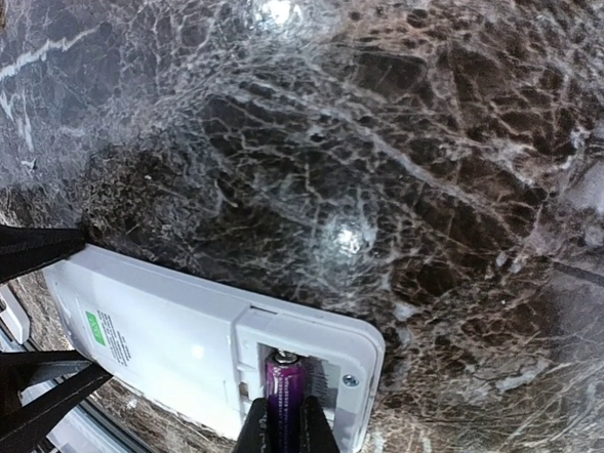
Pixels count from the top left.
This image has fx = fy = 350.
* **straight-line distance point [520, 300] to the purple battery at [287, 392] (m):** 0.061
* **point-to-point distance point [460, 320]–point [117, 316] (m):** 0.101
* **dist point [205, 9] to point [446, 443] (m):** 0.139
